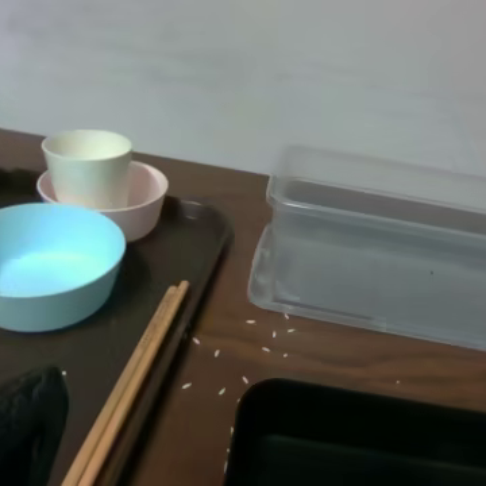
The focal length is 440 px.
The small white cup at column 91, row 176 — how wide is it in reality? Approx. 0.064 m
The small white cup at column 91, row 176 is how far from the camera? Approx. 0.372 m
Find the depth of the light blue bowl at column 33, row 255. Approx. 0.359 m
